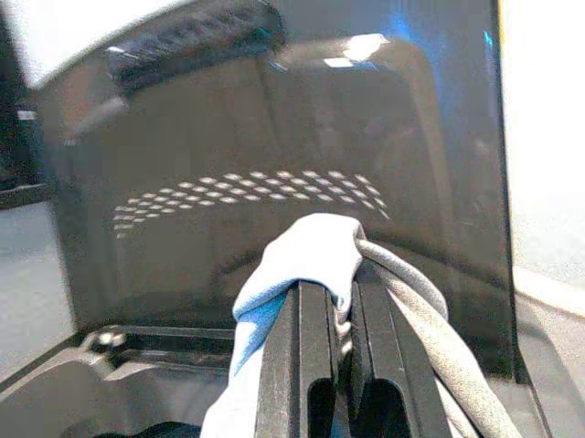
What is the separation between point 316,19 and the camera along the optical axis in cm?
24.8

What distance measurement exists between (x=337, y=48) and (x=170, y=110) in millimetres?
146

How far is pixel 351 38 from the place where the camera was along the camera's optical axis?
24.5cm

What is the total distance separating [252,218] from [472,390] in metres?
0.246

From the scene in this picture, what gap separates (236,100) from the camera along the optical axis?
0.286m

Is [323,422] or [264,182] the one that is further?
[264,182]

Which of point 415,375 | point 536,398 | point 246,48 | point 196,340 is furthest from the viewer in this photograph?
point 196,340

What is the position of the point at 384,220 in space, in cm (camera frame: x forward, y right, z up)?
(27.1, 6.7, -0.4)

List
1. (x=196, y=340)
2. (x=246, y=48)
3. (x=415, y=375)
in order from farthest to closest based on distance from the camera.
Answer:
(x=196, y=340)
(x=246, y=48)
(x=415, y=375)

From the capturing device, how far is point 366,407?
72 mm

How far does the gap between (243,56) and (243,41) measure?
0.033 ft

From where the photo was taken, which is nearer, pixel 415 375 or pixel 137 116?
pixel 415 375

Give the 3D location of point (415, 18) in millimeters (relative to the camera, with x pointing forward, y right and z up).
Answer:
(228, 76, 122)

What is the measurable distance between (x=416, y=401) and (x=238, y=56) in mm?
266

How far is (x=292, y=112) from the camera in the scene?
10.83 inches

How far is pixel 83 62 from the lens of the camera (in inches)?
13.00

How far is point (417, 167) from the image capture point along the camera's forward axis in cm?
25.2

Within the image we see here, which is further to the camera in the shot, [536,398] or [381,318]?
[536,398]

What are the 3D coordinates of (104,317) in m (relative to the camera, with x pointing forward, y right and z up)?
(0.405, -0.207, -0.113)

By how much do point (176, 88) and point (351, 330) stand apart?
10.82 inches

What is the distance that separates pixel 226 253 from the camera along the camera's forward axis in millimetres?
338

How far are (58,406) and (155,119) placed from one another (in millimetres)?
305

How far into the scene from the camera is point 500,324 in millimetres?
252
